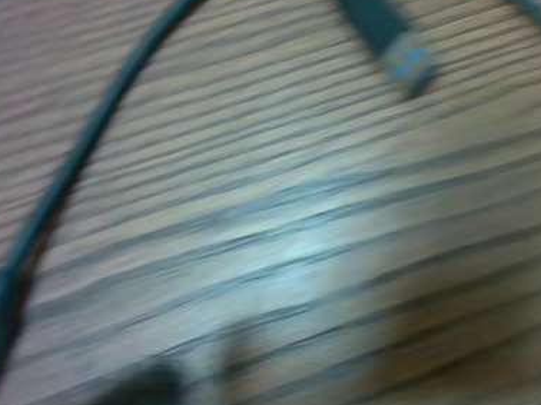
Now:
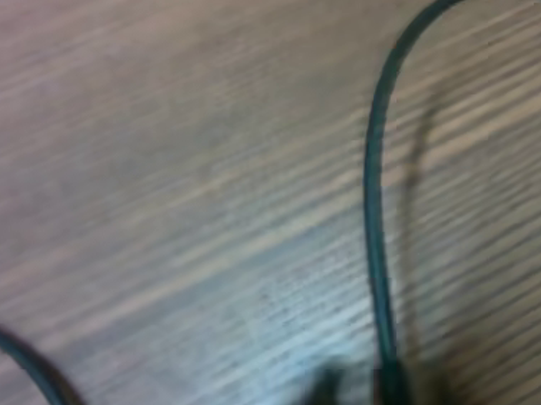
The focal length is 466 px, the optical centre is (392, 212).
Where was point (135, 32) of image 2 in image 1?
out of view
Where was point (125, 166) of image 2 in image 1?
out of view
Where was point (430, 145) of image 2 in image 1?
out of view
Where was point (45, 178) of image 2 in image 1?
out of view
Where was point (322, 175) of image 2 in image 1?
out of view
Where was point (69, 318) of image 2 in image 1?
out of view
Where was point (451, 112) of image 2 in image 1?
out of view
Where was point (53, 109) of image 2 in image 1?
out of view
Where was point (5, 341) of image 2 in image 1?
out of view
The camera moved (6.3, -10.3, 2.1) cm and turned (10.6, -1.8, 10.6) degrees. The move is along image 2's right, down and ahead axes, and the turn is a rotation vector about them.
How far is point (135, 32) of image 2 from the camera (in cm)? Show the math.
In image 1: out of view, so can't triangulate
Depth by eye ≈ 17.2 cm
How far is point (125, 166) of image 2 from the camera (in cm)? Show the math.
In image 1: out of view, so can't triangulate
Depth by eye ≈ 15.5 cm
